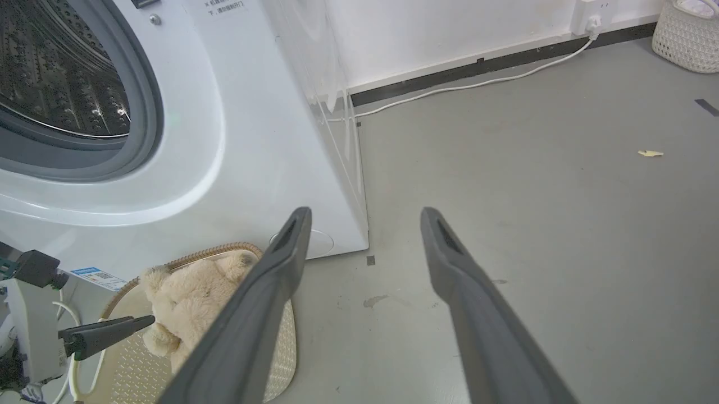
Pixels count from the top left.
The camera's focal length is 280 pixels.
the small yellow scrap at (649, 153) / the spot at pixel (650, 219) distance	17.4 cm
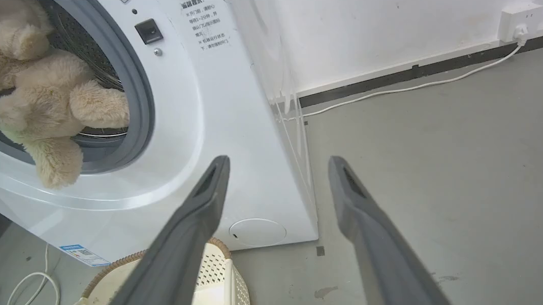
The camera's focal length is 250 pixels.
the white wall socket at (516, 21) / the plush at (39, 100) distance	110.7 cm
